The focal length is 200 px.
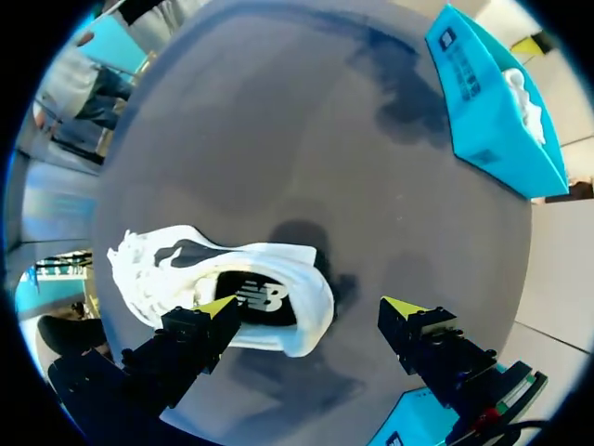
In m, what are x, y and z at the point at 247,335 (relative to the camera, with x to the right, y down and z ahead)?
(-0.050, 0.086, 0.134)

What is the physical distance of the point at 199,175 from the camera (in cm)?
21.6

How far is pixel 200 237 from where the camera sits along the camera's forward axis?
0.665 feet

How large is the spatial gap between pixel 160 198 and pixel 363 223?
10.85 inches

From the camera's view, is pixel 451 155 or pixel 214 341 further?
pixel 451 155

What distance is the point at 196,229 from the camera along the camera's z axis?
0.703ft

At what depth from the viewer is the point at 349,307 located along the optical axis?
22.1 cm

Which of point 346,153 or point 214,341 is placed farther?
point 346,153

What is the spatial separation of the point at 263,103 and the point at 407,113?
208 mm

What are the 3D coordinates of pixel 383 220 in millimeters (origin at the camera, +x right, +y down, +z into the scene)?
(88, -10, 223)

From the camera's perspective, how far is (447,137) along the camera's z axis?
0.228 metres

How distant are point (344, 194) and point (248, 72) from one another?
0.242 metres

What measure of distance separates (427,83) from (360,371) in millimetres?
486

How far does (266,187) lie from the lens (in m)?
0.219

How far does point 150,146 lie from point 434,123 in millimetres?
450

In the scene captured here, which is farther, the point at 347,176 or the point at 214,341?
the point at 347,176

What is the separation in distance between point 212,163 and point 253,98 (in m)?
0.107

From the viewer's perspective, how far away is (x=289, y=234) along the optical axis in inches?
8.66

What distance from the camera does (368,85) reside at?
0.738 ft

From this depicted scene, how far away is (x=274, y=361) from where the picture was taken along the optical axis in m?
0.218

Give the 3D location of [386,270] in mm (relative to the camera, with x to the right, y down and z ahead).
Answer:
(94, 51, 223)
